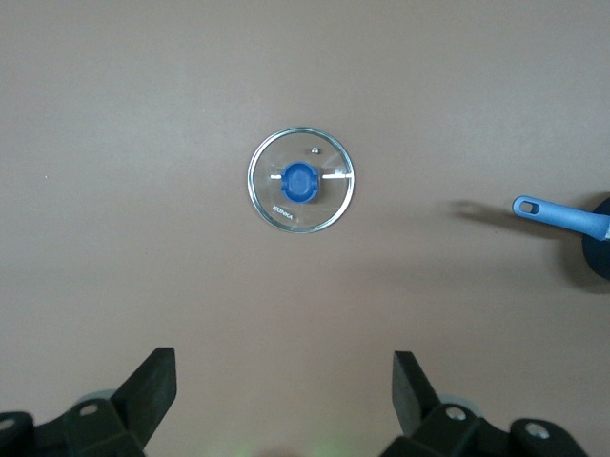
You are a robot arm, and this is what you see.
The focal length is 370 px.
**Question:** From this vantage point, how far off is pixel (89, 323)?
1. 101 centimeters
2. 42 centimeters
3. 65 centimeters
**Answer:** 3

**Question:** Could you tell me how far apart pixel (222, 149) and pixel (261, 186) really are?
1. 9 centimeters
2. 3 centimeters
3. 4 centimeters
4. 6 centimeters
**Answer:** 1

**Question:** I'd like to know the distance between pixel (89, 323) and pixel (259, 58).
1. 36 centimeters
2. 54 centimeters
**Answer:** 2

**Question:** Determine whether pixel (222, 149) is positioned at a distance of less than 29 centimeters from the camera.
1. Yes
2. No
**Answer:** 2

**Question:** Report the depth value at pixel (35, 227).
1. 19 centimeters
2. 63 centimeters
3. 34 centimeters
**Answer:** 2

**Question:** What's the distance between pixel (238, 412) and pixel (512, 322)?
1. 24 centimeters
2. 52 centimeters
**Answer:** 2

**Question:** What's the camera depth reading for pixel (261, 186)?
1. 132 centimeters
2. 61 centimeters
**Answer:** 2

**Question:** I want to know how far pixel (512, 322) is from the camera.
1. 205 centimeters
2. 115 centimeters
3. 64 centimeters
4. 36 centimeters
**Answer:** 3

